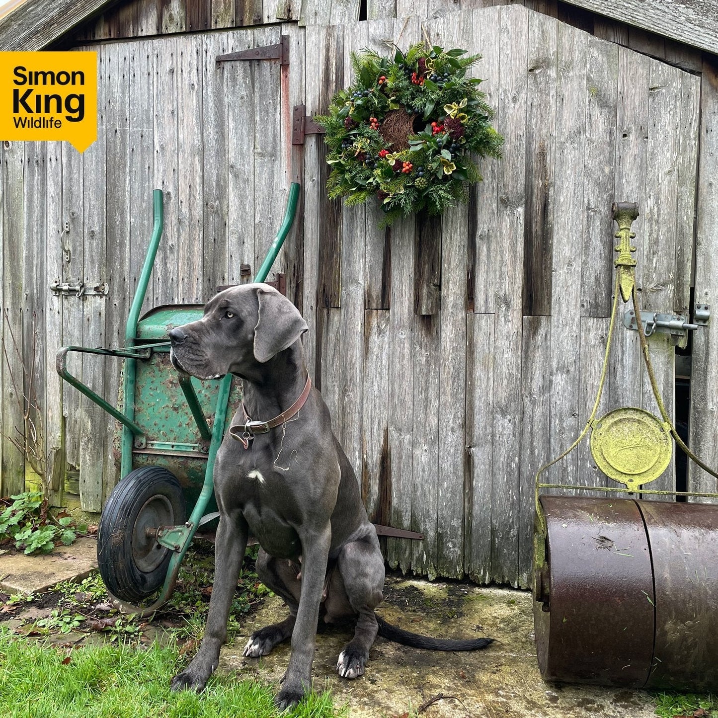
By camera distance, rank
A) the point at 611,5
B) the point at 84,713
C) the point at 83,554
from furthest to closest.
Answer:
the point at 83,554 → the point at 611,5 → the point at 84,713

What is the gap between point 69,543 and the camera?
419 cm

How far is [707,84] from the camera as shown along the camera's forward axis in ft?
11.0

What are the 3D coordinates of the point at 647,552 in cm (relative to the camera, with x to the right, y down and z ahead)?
(111, 74, 250)

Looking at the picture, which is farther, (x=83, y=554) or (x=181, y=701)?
(x=83, y=554)

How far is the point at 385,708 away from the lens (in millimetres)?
2506

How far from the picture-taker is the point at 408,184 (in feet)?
11.2

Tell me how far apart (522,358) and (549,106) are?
1371mm

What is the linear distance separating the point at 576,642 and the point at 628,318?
1699mm

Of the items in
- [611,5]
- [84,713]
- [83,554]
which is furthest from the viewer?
[83,554]

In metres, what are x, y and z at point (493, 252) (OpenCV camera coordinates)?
(0.75, -0.59, 3.63)

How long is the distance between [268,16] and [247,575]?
3334 millimetres

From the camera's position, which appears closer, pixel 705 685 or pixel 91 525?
pixel 705 685

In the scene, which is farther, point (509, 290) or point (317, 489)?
point (509, 290)

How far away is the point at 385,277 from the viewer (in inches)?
150

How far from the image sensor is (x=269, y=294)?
8.39 feet

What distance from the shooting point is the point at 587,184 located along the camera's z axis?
349cm

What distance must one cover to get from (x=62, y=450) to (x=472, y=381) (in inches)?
113

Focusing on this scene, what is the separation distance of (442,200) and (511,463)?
4.87 ft

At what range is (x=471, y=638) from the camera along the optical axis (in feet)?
10.0

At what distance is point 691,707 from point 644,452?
98cm

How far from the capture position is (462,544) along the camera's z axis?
12.2 ft

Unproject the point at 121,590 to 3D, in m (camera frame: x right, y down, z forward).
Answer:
(-1.08, 1.05, 2.96)
